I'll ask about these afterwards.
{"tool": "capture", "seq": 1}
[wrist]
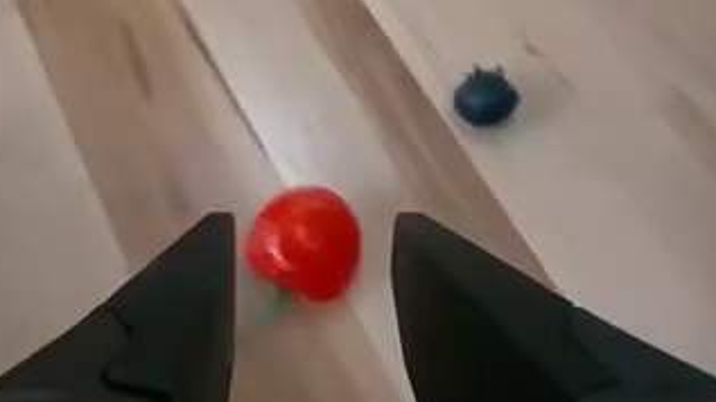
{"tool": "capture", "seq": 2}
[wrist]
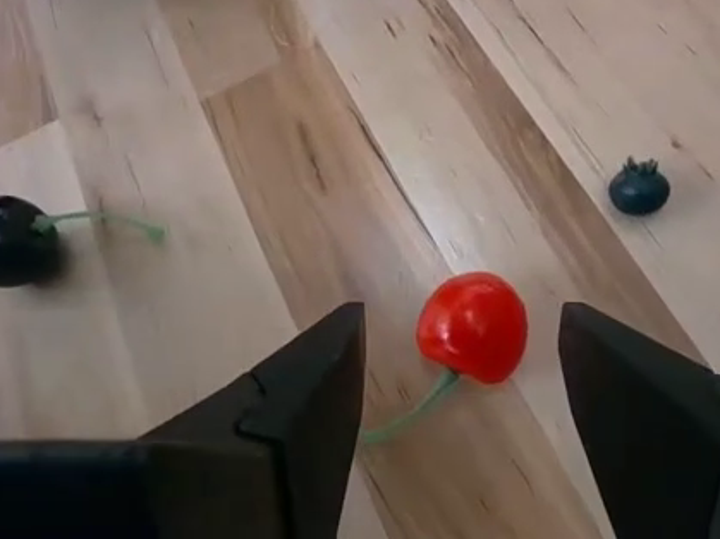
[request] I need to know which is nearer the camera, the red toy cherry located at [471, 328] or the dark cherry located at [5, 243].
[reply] red toy cherry
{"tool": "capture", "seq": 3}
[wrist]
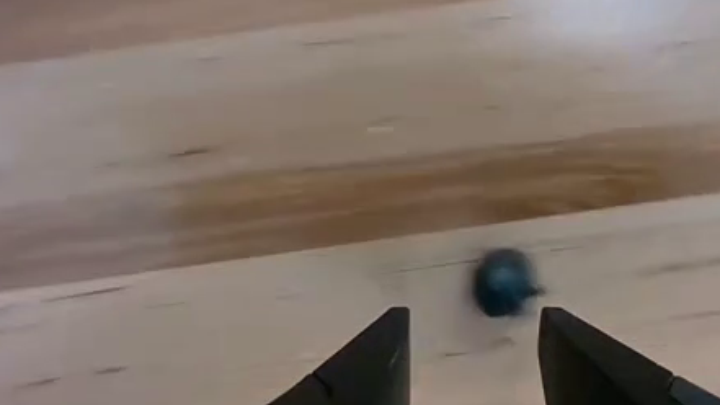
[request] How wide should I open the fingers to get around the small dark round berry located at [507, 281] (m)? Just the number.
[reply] 0.015
